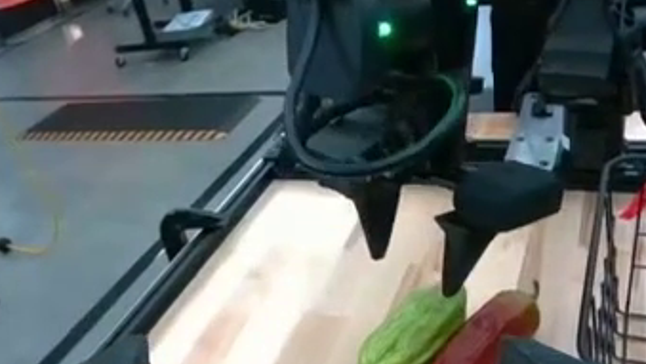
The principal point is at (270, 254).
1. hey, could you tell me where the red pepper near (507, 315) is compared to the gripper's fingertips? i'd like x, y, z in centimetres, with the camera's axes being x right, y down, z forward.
(16.8, 2.8, 35.3)
